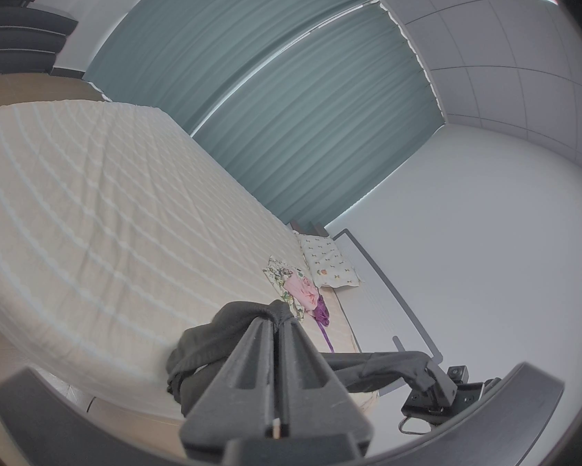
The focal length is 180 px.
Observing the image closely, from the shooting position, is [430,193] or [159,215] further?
[430,193]

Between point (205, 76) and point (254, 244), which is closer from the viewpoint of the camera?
point (254, 244)

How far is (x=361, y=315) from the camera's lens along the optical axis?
1.238 metres

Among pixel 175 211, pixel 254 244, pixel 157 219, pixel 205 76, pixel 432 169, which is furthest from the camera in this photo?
pixel 432 169

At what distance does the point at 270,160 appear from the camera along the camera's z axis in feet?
5.604

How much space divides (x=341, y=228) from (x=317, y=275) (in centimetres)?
86.5

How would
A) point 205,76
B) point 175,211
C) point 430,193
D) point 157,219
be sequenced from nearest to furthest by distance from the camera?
point 157,219 → point 175,211 → point 205,76 → point 430,193

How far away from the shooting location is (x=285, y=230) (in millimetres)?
1635

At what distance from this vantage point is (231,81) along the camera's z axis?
1.229m

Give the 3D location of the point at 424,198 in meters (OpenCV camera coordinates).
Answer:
(1.289, -0.315, 1.497)

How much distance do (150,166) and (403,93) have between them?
8.094ft

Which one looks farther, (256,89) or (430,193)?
(430,193)

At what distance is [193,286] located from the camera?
42.8cm

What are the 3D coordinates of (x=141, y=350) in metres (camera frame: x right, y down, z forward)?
(-0.260, 0.215, 0.220)

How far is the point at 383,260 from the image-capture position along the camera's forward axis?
143.4 cm

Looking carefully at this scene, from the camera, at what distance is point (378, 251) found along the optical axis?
4.981 ft

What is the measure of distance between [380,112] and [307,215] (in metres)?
1.444

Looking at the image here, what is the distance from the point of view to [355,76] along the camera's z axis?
1.384 metres

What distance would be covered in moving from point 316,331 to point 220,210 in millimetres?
781

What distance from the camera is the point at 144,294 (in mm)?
294

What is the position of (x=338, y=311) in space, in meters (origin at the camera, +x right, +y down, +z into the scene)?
(0.367, 0.599, 1.302)

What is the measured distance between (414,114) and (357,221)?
1.516 meters

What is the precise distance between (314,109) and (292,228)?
1286 mm
